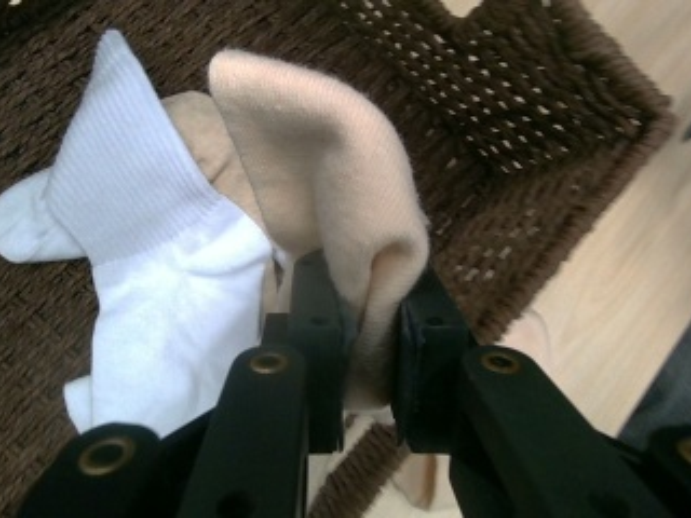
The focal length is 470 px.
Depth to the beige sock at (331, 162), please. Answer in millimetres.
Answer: Around 84 millimetres.
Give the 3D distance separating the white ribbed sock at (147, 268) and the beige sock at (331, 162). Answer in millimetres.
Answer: About 171 millimetres apart.
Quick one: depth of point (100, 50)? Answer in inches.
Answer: Roughly 8.4 inches.
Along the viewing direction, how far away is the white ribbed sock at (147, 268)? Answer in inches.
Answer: Depth: 8.8 inches.
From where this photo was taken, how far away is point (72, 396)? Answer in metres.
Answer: 0.211 metres or so.
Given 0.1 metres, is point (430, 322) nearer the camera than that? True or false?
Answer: true
